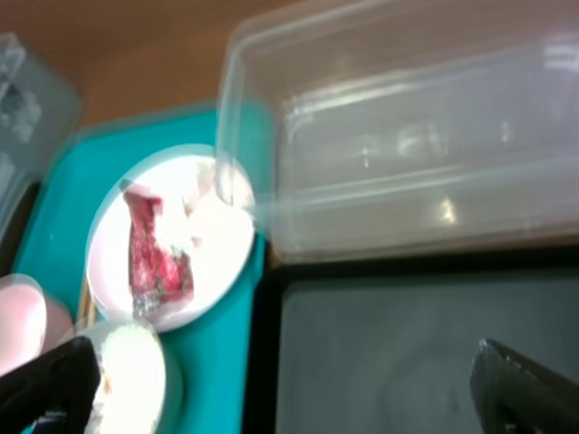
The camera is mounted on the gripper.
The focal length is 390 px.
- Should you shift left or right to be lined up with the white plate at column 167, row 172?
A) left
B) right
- A
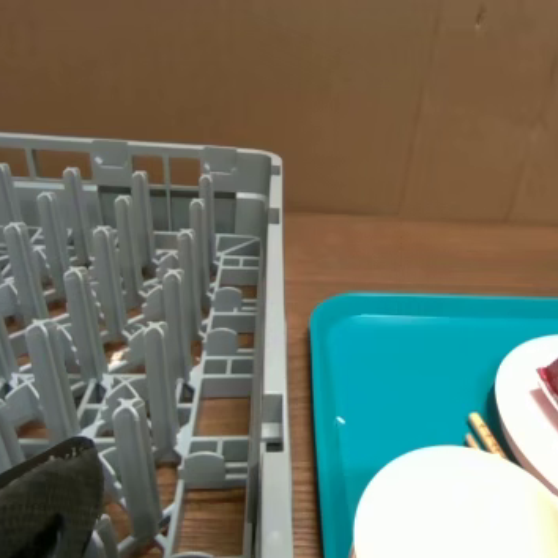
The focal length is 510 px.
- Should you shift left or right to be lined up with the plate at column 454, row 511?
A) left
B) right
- B
